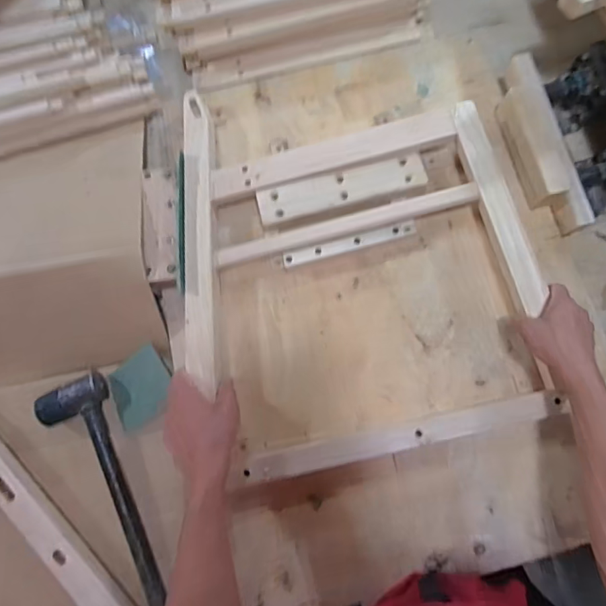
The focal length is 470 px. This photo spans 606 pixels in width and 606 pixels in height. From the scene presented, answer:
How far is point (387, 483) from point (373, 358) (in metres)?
0.162

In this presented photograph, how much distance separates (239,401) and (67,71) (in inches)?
21.76

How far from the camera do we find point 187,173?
2.310ft

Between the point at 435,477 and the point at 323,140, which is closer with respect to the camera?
the point at 435,477

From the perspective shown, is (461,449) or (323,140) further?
(323,140)

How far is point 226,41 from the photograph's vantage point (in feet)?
2.414

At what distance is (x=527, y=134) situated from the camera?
0.637m

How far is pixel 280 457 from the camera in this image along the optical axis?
636 mm

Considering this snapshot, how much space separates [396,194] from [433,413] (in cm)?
31.7

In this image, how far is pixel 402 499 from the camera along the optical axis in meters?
0.637

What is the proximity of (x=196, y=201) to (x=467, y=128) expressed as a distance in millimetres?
418

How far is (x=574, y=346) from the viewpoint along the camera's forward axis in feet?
1.732

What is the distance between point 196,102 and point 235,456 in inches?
21.06

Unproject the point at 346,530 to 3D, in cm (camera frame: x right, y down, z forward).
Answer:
(5.9, 28.6, 63.8)

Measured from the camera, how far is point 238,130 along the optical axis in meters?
0.750

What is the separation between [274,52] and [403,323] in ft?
1.670

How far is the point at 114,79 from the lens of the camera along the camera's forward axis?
714 mm

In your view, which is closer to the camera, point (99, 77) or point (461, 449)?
point (461, 449)

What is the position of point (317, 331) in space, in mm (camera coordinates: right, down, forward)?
(24, 37, 689)

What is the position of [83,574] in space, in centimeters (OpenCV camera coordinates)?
(-26.8, 32.9, 65.3)

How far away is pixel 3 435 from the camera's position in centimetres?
71.3
